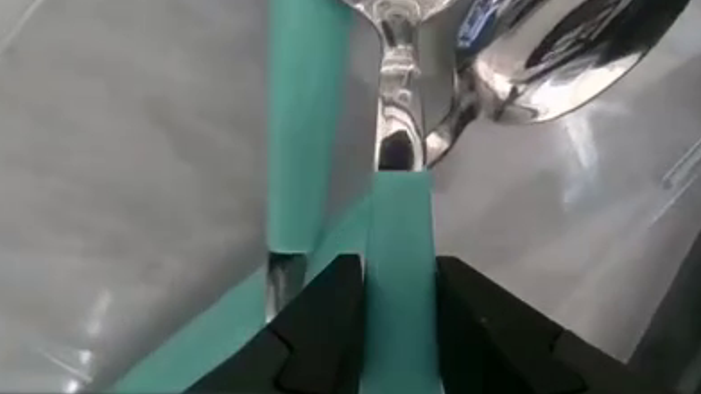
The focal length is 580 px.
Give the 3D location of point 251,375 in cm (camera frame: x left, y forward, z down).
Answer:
(1.1, 6.3, 1.9)

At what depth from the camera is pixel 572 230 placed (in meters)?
0.163

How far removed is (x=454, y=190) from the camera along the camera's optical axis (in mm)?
153

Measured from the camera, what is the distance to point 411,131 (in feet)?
0.370

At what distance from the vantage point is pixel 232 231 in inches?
5.65

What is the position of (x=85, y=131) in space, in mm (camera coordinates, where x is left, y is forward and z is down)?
(60, 129, -15)

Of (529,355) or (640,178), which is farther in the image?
(640,178)

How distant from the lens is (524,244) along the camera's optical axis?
0.531ft

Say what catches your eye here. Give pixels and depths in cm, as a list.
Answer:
- green spoon (393, 126): 11.3 cm

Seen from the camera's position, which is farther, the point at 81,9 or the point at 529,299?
the point at 529,299

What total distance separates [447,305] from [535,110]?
5.3 cm

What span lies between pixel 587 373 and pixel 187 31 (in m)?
0.105

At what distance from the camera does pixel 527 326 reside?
7.6 cm

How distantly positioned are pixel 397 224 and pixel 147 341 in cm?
8.1

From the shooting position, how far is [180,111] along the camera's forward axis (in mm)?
132

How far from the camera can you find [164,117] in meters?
0.132

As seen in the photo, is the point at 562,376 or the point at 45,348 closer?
the point at 562,376

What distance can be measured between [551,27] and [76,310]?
0.128 metres
